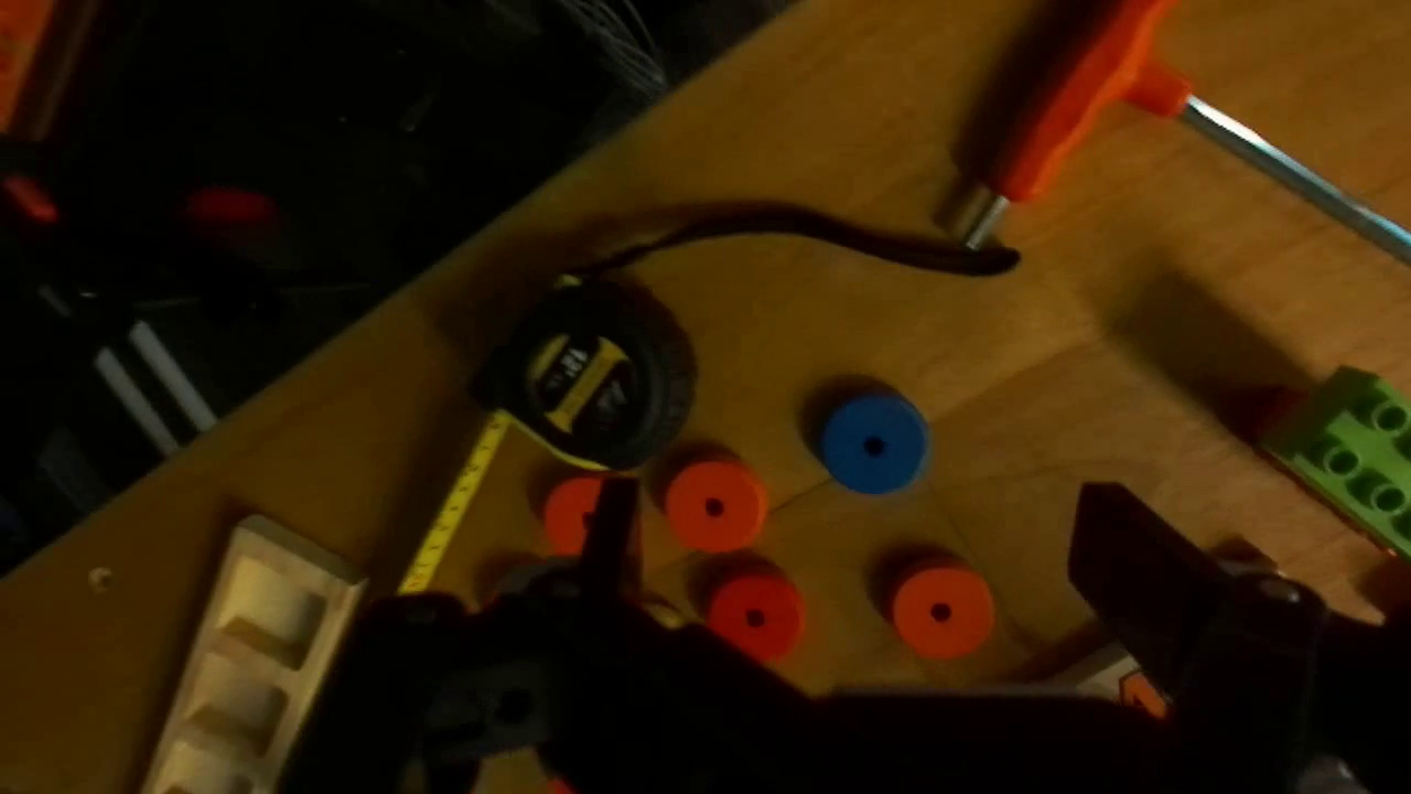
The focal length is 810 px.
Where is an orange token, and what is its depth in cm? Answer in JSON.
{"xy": [935, 634], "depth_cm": 30.3}
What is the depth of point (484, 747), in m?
0.11
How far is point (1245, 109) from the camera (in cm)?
25.5
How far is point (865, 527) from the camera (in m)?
0.30
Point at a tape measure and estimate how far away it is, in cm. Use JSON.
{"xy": [594, 375], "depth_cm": 27.0}
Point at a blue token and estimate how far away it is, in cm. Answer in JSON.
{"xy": [861, 458], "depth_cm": 28.9}
